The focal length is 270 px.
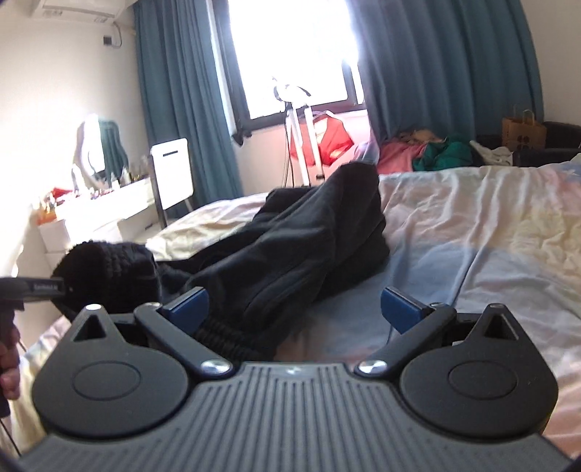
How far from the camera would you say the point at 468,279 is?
0.990 ft

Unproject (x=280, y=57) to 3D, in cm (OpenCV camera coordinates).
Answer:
(-10.9, -123.2, 171.1)

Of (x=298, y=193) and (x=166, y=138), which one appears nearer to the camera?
(x=298, y=193)

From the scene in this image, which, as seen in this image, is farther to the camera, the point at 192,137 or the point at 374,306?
the point at 192,137

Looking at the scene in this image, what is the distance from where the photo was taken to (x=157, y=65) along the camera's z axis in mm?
1692

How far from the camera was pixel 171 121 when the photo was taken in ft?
6.135

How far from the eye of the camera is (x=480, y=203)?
19.59 inches

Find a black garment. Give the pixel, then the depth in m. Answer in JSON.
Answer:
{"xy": [301, 247], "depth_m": 0.273}

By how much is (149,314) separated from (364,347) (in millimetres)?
229

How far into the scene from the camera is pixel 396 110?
1.432 m

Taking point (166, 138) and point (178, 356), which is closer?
point (178, 356)

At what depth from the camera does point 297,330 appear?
295 mm

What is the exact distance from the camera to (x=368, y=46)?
50.92 inches

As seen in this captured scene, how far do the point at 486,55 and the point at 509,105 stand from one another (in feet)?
1.223

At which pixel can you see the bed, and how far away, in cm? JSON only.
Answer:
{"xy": [472, 225], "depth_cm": 43.4}

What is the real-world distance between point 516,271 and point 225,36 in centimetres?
225.1

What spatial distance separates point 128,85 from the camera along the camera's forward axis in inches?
65.36

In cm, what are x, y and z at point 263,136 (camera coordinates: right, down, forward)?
(-23.1, -63.6, 184.3)

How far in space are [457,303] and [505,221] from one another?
287 millimetres
